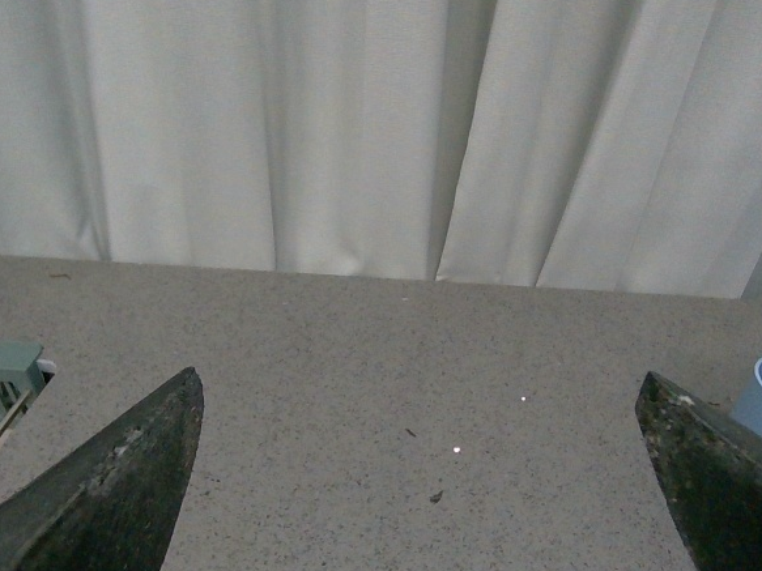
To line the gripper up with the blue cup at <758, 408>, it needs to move 0.269 m to the right.
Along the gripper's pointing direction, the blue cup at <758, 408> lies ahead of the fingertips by 0.198 m.
